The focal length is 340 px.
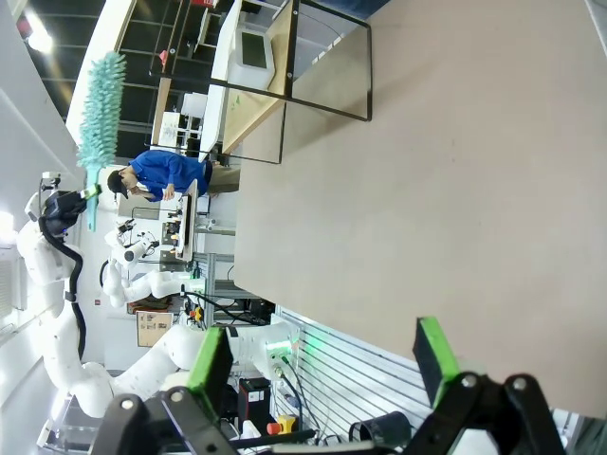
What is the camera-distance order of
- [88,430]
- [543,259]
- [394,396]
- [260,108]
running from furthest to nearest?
[88,430] → [394,396] → [260,108] → [543,259]

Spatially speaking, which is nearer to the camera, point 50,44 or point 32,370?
point 32,370

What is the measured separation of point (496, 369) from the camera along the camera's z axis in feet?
1.008

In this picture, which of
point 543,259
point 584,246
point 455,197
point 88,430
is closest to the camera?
point 584,246

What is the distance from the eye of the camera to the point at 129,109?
453.3cm

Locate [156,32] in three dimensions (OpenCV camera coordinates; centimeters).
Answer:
(-228.8, -311.1, 428.5)

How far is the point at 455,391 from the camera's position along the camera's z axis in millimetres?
85

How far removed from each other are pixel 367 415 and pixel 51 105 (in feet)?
13.179

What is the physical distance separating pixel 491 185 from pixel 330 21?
2.075m

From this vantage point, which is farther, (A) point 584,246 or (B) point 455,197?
(B) point 455,197

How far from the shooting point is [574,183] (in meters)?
0.246

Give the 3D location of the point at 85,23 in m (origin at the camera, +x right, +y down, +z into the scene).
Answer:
(-3.243, -3.134, 3.618)

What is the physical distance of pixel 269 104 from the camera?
0.530 m

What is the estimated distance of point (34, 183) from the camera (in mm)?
2759

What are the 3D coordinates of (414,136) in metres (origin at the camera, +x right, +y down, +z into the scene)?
(0.157, -0.137, 0.453)

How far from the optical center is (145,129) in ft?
15.467

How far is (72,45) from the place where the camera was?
3.634m

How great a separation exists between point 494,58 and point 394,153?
0.212 meters

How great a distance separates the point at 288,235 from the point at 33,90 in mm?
3204

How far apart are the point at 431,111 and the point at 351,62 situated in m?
0.267

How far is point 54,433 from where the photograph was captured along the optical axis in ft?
1.495

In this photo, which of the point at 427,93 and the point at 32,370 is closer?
the point at 427,93

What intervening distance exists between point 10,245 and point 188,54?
347.6 centimetres
